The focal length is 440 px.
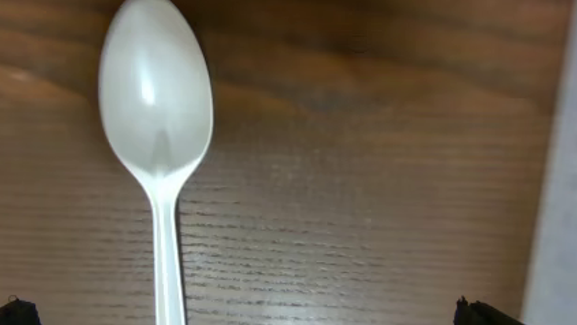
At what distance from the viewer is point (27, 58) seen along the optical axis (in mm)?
146

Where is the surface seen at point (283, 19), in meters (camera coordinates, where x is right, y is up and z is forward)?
(-0.002, 0.049, 0.153)

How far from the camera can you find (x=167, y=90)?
143 mm

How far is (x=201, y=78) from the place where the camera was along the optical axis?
145 millimetres

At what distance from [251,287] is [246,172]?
0.046 m

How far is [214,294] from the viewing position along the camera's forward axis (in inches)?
6.67

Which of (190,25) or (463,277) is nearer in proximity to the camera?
(190,25)

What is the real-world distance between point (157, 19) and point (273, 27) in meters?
0.040

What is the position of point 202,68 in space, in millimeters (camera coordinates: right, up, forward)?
(-28, 31, 144)

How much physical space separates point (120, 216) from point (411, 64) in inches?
4.65

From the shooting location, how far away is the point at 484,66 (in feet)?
0.533

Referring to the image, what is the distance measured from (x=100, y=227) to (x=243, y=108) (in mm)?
70

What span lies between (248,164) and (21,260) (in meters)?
0.095

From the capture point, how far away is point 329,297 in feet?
0.572

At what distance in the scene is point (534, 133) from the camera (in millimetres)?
169

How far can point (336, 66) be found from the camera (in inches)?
6.20

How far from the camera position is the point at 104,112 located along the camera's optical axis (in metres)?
0.144

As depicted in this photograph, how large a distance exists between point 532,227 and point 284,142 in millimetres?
100

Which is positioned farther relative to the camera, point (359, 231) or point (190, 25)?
point (359, 231)

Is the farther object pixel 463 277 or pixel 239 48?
pixel 463 277

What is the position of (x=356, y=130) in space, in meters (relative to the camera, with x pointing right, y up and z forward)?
(0.024, 0.011, 0.163)
